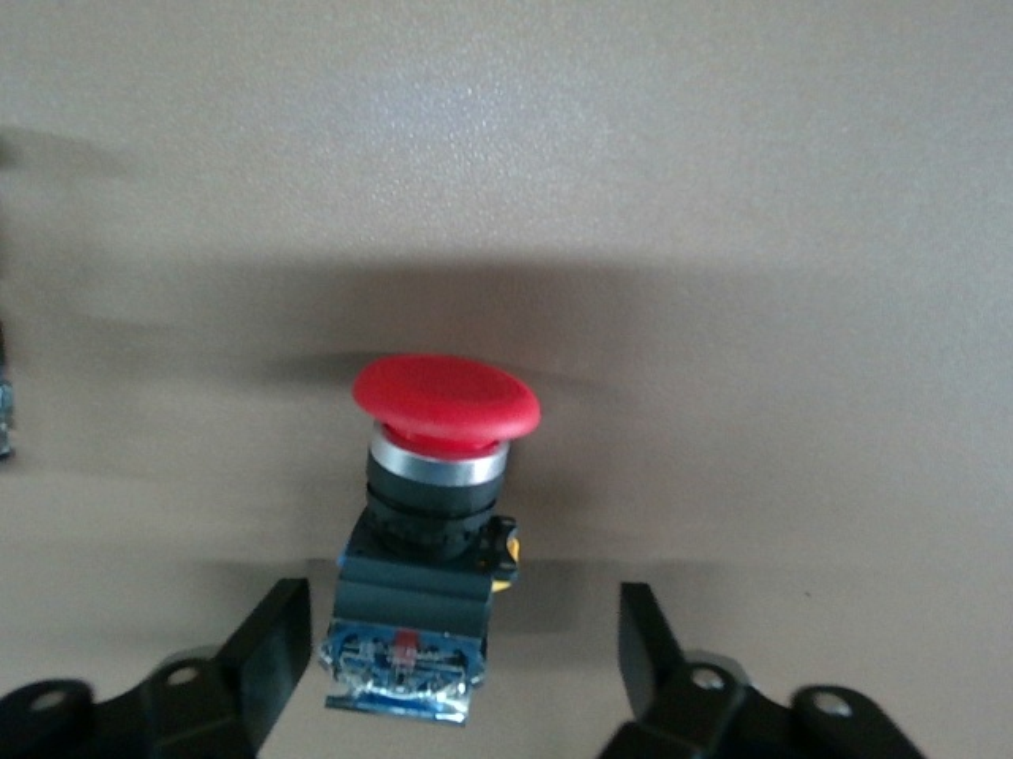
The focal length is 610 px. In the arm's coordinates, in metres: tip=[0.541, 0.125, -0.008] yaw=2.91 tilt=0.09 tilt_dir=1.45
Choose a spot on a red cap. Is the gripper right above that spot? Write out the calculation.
Red cap: pixel (445, 407)
Where the gripper would land: (470, 604)
Error right in the picture ≈ -0.001 m
Error up in the picture ≈ 0.062 m
Picture right, in the arm's axes = (cos(yaw), sin(yaw)) = (cos(2.91), sin(2.91)) = (-0.973, 0.230)
Picture up, in the arm's axes = (-sin(yaw), cos(yaw)) = (-0.230, -0.973)
Move = error right × picture right + error up × picture up = -0.001 × (-0.973, 0.230) + 0.062 × (-0.230, -0.973) = (-0.013, -0.061) m
Target = tip + move = (0.541, 0.125) + (-0.013, -0.061) = (0.528, 0.064) m
Length of the move = √((-0.013)² + (-0.061)²) = 0.062 m
Lined up (within 0.02 m)? 0.062 ≥ 0.02, so no
